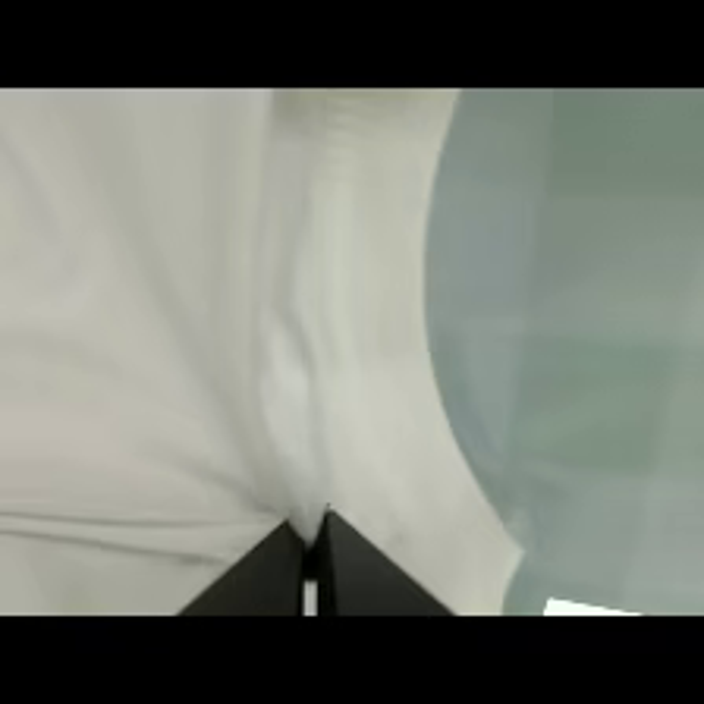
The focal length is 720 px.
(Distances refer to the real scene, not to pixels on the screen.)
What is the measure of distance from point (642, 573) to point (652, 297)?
0.089 m

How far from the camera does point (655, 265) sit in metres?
0.188

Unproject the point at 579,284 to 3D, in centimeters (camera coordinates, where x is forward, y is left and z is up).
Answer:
(19.3, -7.4, 2.9)

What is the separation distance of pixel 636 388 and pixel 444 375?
53 mm

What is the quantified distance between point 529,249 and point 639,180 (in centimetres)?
3.0

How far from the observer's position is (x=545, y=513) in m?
0.223

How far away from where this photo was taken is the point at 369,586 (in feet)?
0.473

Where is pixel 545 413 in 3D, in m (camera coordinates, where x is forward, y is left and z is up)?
(0.210, -0.070, -0.006)

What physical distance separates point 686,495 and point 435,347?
0.085 meters

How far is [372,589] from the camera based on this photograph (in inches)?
5.59

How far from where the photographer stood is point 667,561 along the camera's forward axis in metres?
0.220

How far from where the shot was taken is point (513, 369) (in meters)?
0.207

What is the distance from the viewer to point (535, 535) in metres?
0.227

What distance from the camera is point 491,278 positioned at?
198mm

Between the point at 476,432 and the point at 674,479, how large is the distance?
0.188 feet

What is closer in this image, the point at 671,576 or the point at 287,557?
the point at 287,557

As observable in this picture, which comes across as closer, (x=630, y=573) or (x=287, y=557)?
(x=287, y=557)

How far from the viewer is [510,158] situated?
185mm

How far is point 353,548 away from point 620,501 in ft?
0.320

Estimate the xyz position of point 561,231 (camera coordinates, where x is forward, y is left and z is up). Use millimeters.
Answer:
(189, -67, 42)
